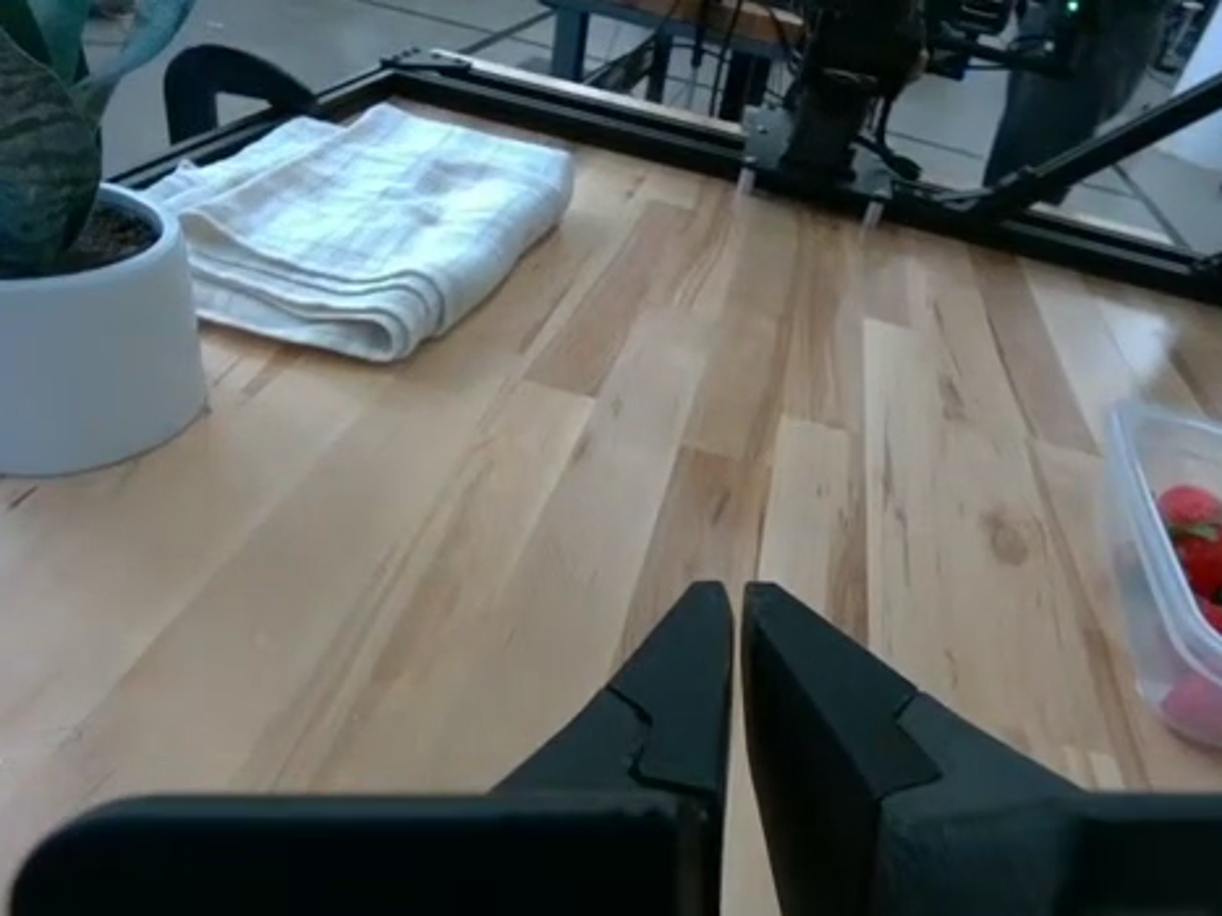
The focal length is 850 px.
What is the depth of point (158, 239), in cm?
30.8
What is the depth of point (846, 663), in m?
0.081
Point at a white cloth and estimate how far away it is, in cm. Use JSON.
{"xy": [365, 223], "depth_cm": 45.8}
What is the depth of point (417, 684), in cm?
26.3
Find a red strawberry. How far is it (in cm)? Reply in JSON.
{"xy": [1207, 545], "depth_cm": 35.6}
